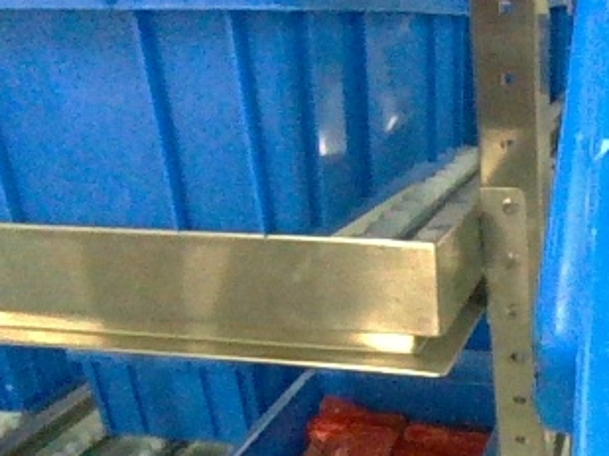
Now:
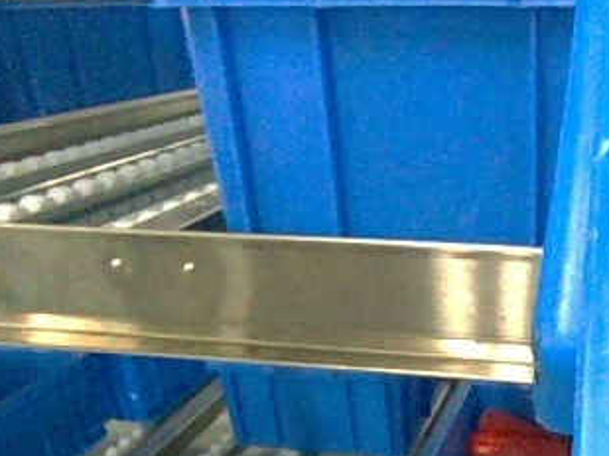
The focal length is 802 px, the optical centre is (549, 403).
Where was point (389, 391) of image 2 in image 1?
[241, 380]
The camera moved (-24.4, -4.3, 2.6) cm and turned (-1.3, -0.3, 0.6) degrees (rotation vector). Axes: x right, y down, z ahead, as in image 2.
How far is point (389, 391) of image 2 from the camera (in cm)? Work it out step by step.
Same point in image 1: (241, 380)
Lens distortion: small
Corrected for the turn = (241, 380) rotated by (1.3, 0.3, -0.6) degrees = (245, 365)
Parallax in x = 245 - 389 = -144 px
Pixels from centre = 245 - 549 = -304 px
Depth = (focal length * move right - pixels from centre * move ahead) / parallax = (802 * (-24.4) - (-304) * 2.6) / (-144) = (-19568.8 - (-790.4)) / (-144) = -18778.4 / (-144) = 130.4 cm
